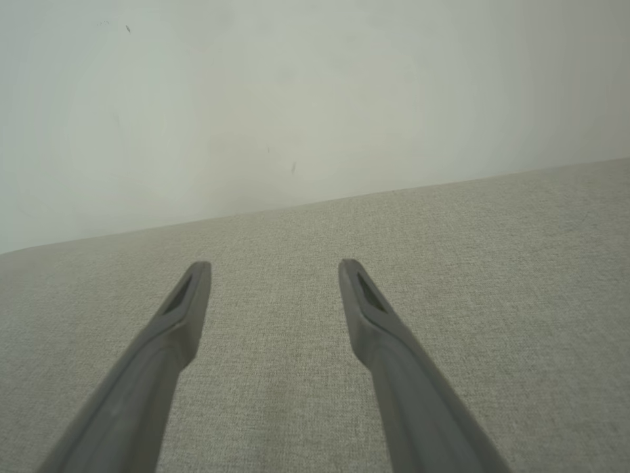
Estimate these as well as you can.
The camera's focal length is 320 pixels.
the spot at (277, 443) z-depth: 14 cm.
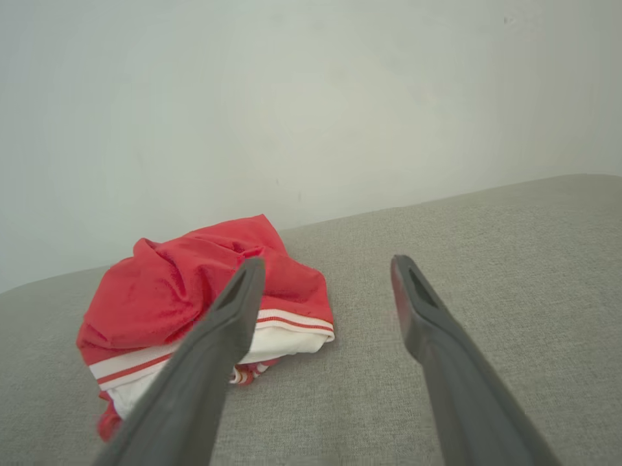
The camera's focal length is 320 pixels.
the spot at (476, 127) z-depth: 52 cm.
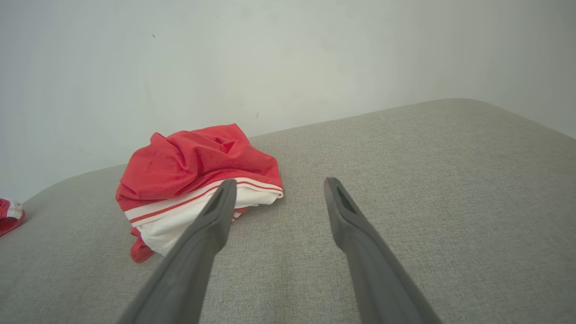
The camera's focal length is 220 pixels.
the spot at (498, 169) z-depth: 23 cm.
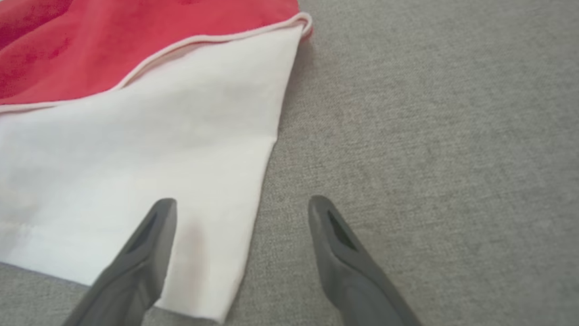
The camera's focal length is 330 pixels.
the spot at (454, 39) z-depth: 16 cm.
